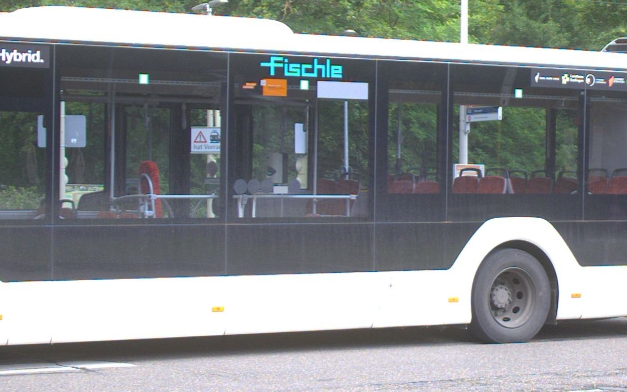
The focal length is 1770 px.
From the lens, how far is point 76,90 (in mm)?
16556

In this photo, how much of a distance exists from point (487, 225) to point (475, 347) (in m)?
1.20

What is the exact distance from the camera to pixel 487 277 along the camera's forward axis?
16751 millimetres

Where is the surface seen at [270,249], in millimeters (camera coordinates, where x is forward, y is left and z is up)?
(15522, 375, -469)

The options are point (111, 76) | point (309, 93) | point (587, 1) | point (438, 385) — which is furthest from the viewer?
point (587, 1)

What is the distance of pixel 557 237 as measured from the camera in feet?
56.4

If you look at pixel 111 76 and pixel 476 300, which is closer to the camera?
pixel 111 76

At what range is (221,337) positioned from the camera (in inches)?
606

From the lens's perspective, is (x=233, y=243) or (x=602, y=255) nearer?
(x=233, y=243)

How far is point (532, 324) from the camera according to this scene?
17.2 meters

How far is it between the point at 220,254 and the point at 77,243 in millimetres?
1332

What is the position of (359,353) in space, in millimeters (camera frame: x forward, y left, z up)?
(16317, -426, -1442)

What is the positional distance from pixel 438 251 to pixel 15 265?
13.7ft

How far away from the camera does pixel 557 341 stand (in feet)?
58.2

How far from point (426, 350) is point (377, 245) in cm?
111

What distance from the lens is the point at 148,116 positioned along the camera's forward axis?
16.7 metres

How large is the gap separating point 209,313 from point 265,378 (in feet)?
4.14

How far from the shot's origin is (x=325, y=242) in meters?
15.9

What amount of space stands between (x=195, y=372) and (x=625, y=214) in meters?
5.27

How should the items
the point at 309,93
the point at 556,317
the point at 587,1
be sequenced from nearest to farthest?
the point at 309,93, the point at 556,317, the point at 587,1

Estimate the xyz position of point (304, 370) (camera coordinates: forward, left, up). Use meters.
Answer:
(14.76, 0.07, -1.45)

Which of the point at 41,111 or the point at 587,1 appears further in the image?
the point at 587,1

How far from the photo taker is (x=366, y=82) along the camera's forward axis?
16099 mm
